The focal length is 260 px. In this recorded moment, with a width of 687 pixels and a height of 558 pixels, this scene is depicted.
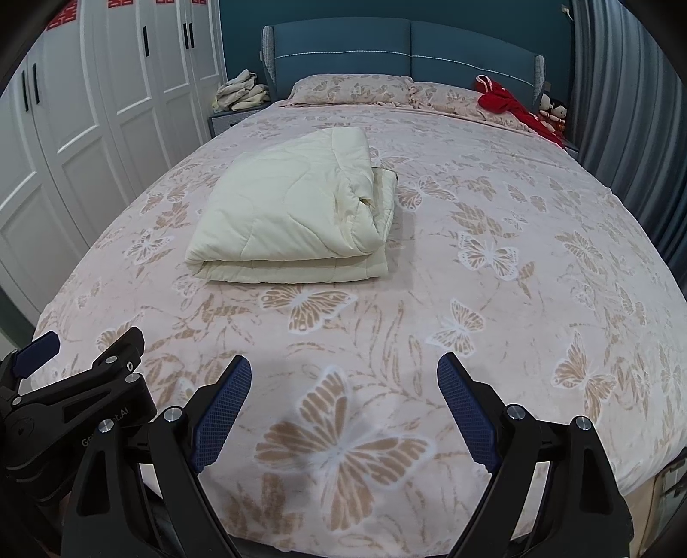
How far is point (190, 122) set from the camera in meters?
1.297

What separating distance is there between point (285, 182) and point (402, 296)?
20.0 cm

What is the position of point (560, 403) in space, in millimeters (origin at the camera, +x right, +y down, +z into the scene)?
(239, 127, 202)

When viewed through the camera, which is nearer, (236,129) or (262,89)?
(236,129)

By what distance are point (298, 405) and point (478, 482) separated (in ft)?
0.609

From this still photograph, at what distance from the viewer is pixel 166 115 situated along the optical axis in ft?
3.452

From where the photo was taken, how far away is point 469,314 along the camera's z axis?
29.4 centimetres

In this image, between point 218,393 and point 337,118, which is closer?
point 218,393

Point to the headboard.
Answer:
(404, 52)

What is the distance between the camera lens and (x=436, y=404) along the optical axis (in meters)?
0.225

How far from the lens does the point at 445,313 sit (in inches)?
11.70

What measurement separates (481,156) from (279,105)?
1.132m

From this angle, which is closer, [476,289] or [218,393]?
[218,393]

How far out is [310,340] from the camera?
0.917 ft

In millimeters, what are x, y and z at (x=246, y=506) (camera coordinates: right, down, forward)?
(-88, 194, 166)

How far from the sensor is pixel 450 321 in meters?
0.289

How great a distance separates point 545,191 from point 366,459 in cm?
76.8

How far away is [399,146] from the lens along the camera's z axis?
2.209 ft
